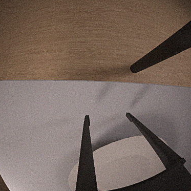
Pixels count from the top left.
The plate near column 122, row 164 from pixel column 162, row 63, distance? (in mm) 1100mm
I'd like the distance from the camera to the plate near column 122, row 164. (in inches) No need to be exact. 7in
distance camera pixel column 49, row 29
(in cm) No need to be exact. 80cm
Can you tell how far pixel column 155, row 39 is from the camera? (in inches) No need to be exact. 34in
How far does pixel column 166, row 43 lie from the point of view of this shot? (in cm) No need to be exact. 34cm
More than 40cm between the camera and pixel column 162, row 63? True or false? True
